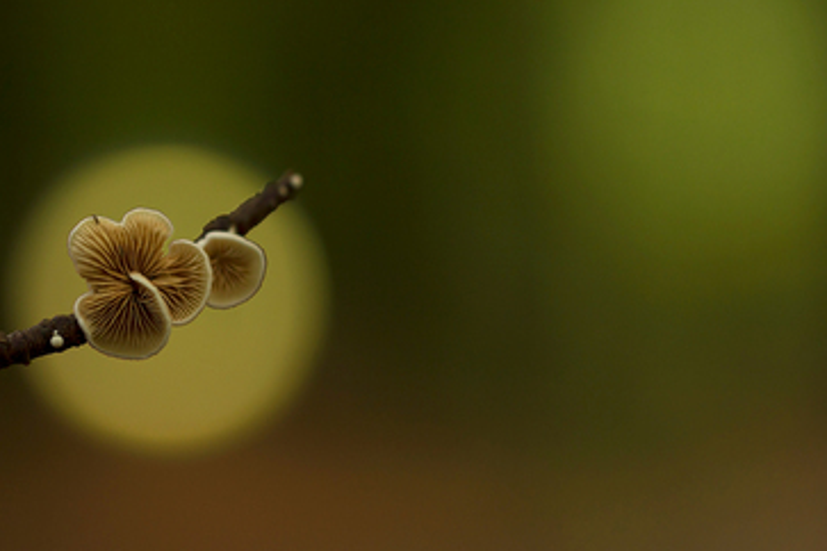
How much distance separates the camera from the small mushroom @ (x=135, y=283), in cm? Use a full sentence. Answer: The estimated depth of the small mushroom @ (x=135, y=283) from the camera is 8.2 centimeters.
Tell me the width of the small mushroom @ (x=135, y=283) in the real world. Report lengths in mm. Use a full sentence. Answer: The width of the small mushroom @ (x=135, y=283) is 15 millimeters.
